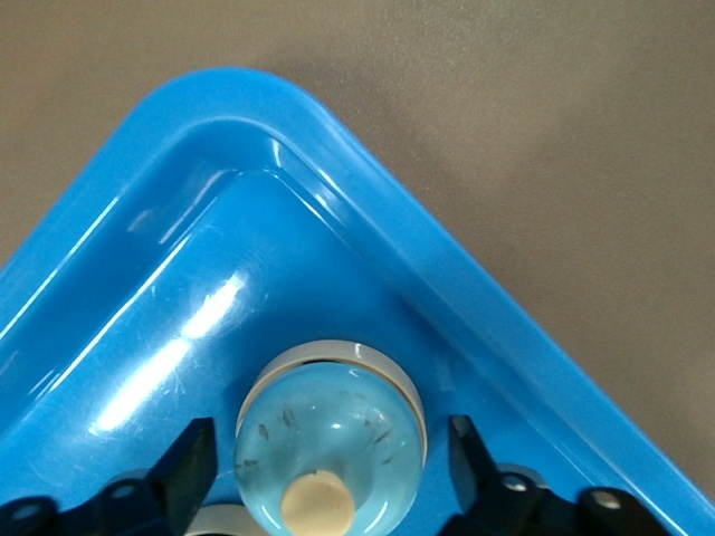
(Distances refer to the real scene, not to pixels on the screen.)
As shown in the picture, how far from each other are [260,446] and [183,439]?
3.1 centimetres

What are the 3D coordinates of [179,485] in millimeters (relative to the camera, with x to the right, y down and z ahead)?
(-51, 61, 120)

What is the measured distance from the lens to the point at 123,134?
109 mm

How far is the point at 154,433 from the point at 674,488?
16.8 cm

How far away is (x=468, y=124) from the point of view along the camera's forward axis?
13.5cm

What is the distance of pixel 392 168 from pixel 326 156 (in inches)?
1.41

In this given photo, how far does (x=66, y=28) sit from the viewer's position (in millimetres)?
135

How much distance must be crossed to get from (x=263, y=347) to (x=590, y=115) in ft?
0.427

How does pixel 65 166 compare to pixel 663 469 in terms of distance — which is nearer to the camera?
pixel 663 469

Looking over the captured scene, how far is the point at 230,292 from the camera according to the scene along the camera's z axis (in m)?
0.147

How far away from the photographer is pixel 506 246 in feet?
0.463

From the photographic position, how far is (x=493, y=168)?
13.7 centimetres

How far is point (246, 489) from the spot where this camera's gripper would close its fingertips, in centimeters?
4.7

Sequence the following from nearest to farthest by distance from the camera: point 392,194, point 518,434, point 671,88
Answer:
point 392,194 < point 671,88 < point 518,434

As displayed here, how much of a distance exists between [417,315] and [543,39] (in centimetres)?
9.4

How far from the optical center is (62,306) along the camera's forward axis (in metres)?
0.128

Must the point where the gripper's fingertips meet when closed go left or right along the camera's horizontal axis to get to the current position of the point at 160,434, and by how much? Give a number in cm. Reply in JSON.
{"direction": "left", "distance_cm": 6.3}

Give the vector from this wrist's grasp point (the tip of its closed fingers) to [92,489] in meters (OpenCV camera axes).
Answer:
(-0.092, 0.025, 0.000)

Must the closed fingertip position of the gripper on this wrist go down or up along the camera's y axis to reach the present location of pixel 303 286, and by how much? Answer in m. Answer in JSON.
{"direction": "up", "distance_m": 0.054}

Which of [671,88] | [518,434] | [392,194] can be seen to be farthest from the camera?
[518,434]

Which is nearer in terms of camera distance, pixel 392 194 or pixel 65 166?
pixel 392 194

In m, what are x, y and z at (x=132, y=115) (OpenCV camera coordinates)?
(-0.057, -0.039, 0.108)

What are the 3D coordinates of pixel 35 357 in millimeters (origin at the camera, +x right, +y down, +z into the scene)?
(-105, 28, 138)

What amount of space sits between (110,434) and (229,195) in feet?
0.332

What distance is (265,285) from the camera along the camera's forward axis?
0.479 ft

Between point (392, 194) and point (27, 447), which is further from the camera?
point (27, 447)

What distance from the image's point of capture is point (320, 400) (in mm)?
118
